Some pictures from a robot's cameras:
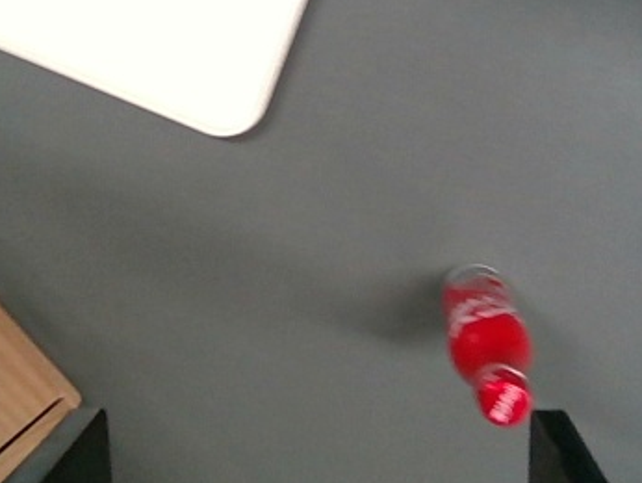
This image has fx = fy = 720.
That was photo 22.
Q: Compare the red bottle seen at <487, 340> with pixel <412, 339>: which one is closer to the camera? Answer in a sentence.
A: Depth-wise, of the red bottle seen at <487, 340> and pixel <412, 339>, the nearer is the red bottle seen at <487, 340>.
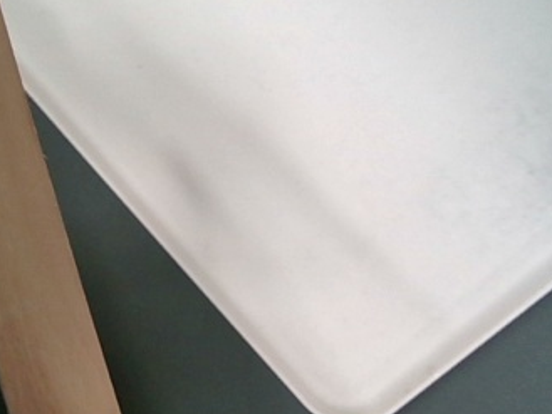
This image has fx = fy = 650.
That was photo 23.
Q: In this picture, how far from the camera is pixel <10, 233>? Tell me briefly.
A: Looking through the camera, pixel <10, 233> is about 0.189 m away.
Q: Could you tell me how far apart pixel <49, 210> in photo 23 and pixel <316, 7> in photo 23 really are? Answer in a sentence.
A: distance from pixel <49, 210> in photo 23 to pixel <316, 7> in photo 23 is roughly 0.207 m
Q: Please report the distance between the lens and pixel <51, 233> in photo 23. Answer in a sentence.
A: Seen from the camera, pixel <51, 233> in photo 23 lies at a depth of 0.208 m.
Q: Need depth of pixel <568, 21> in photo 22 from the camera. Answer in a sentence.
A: Pixel <568, 21> in photo 22 lies at roughly 0.513 m from the camera.
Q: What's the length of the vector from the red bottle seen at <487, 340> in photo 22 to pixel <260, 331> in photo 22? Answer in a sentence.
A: A string stretched from the red bottle seen at <487, 340> in photo 22 to pixel <260, 331> in photo 22 would measure 0.224 m.
